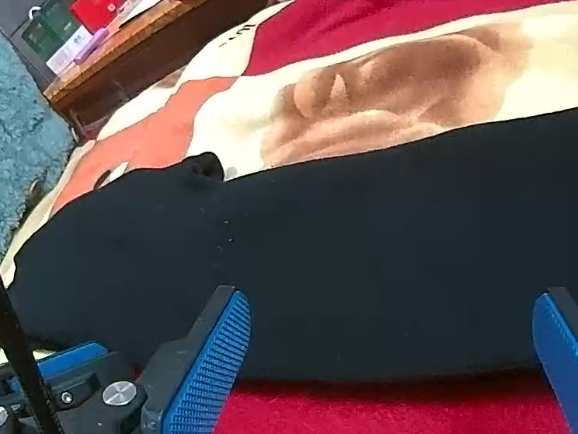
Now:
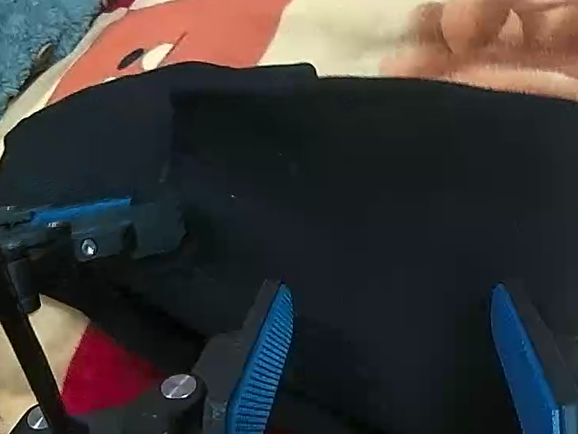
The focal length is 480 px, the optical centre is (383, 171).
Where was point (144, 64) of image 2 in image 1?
[110, 180]
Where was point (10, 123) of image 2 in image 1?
[16, 246]
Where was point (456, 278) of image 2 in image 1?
[285, 260]
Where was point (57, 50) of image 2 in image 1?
[45, 185]
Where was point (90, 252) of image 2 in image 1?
moved
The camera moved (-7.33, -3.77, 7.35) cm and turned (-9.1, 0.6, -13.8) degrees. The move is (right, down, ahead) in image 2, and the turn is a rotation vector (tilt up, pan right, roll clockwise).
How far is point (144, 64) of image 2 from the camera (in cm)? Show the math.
Match in image 1: (110, 180)
Lens distortion: too large to triangulate
Depth ≈ 34.4 cm
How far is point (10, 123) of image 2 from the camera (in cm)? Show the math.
Match in image 1: (16, 246)
Lens distortion: too large to triangulate
Depth ≈ 38.7 cm
